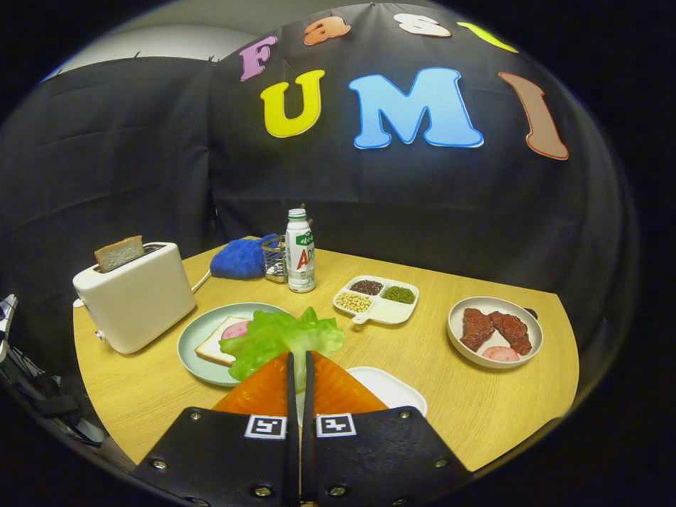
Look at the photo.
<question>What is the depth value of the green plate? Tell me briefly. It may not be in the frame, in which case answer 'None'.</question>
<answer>12.6 inches.</answer>
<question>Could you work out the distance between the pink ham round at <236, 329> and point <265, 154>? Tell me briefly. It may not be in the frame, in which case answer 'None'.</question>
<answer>Estimated: 30.5 inches.</answer>
